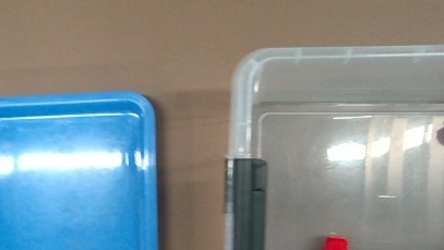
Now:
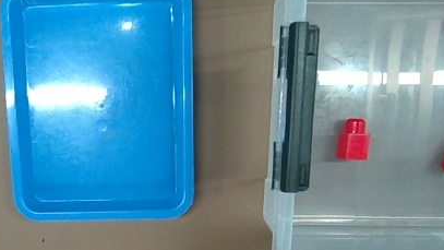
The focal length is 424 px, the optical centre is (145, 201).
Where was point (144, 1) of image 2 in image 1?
[108, 115]
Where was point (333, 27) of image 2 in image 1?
[309, 138]
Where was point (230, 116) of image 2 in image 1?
[200, 229]
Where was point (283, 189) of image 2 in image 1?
out of view
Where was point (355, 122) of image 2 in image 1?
[335, 242]
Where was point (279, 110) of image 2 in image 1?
[226, 248]
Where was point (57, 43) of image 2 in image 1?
[24, 153]
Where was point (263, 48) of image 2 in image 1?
hidden
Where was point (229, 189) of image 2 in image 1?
out of view
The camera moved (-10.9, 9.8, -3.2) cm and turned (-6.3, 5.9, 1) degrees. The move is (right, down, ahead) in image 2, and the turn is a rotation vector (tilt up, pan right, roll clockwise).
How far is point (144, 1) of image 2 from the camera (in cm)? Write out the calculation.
In image 1: (108, 115)
Lens distortion: small
With the camera's turn undone = (108, 115) rotated by (6.3, -5.9, -1) degrees = (60, 65)
Disparity in x = 60 − 144 = -84 px
Pixels from centre = 60 − 145 = -85 px
Depth = (focal length × move right − pixels from centre × move ahead) / disparity = (424 × (-10.9) − (-85) × (-3.2)) / (-84) = (-4621.6 − 272) / (-84) = -4893.6 / (-84) = 58.3 cm
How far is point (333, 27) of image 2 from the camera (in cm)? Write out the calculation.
In image 1: (309, 138)
Lens distortion: small
With the camera's turn undone = (309, 138) rotated by (6.3, -5.9, -1) degrees = (262, 90)
Disparity in x = 262 − 333 = -71 px
Pixels from centre = 262 − 145 = 117 px
Depth = (focal length × move right − pixels from centre × move ahead) / disparity = (424 × (-10.9) − 117 × (-3.2)) / (-71) = (-4621.6 − (-374.4)) / (-71) = -4247.2 / (-71) = 59.8 cm
